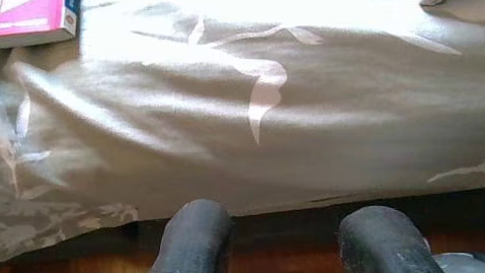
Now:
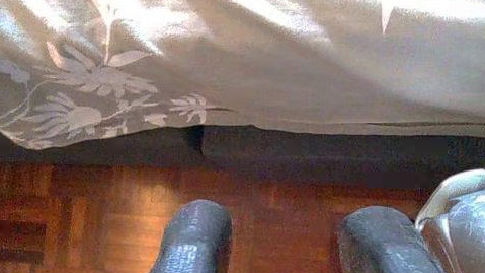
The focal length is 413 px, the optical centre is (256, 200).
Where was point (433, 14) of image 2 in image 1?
[297, 125]
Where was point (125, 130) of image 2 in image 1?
[63, 237]
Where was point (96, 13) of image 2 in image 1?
[0, 159]
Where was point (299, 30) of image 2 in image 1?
[184, 152]
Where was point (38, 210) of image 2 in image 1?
out of view
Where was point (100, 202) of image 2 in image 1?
out of view
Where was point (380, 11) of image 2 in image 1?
[249, 128]
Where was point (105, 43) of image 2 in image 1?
[13, 182]
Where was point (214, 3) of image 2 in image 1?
[103, 139]
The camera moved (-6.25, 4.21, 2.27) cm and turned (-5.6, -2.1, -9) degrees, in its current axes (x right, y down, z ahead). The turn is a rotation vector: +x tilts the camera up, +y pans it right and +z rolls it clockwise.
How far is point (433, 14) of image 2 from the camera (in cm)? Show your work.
In image 1: (297, 125)
Lens distortion: small
Corrected for the turn = (297, 125) rotated by (5.6, 2.1, 9) degrees = (328, 91)
Disparity in x = 328 - 433 = -105 px
Pixels from centre = 328 - 256 = 72 px
Depth = (focal length * move right - pixels from centre * move ahead) / disparity = (413 * (-6.25) - 72 * 2.27) / (-105) = (-2581.25 - 163.44) / (-105) = -2744.69 / (-105) = 26.1 cm
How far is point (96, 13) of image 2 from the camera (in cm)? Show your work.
In image 1: (0, 159)
Lens distortion: small
Corrected for the turn = (0, 159) rotated by (5.6, 2.1, 9) degrees = (28, 81)
Disparity in x = 28 - 96 = -68 px
Pixels from centre = 28 - 256 = -228 px
Depth = (focal length * move right - pixels from centre * move ahead) / disparity = (413 * (-6.25) - (-228) * 2.27) / (-68) = (-2581.25 - (-517.56)) / (-68) = -2063.69 / (-68) = 30.3 cm
